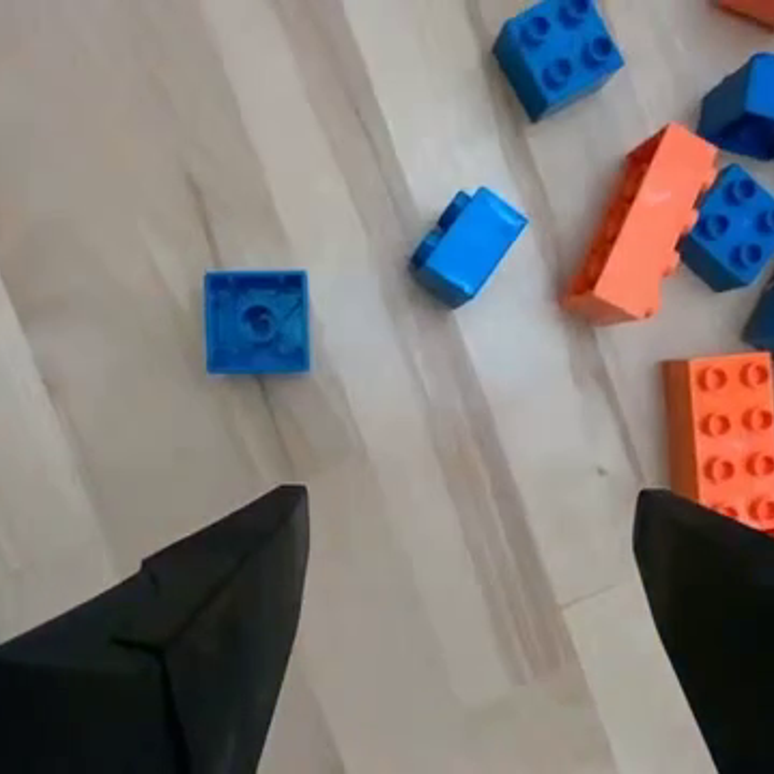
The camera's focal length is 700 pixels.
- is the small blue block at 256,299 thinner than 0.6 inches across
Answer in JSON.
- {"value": false}
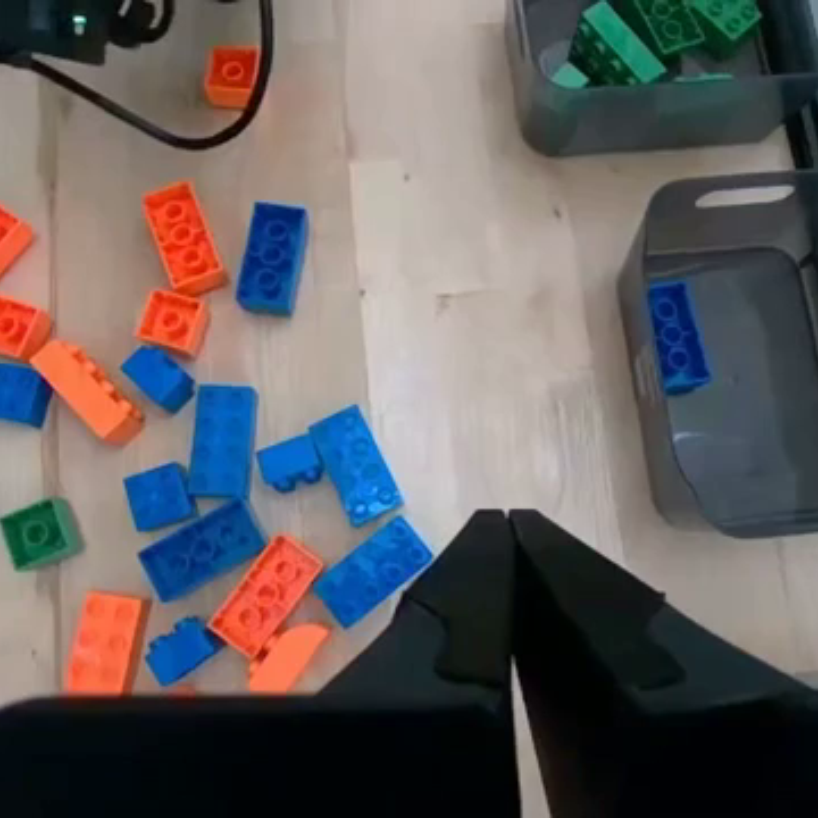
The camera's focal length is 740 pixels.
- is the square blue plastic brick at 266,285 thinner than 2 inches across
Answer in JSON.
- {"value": true}
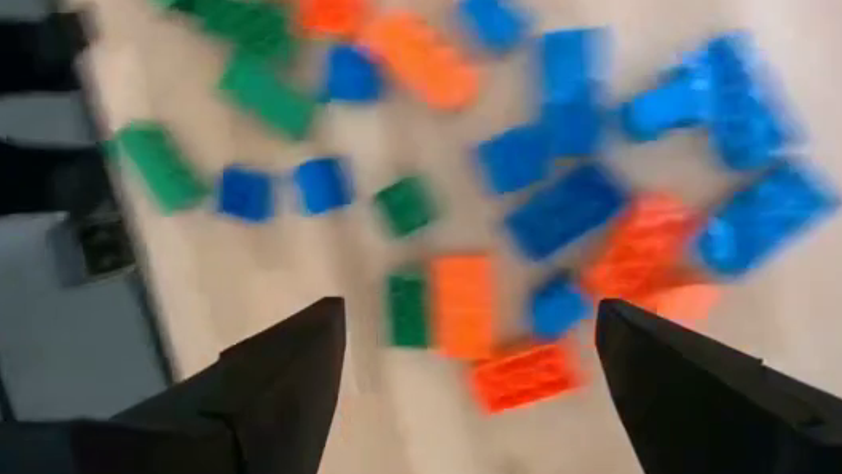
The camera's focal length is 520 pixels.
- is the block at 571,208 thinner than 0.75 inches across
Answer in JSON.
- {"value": false}
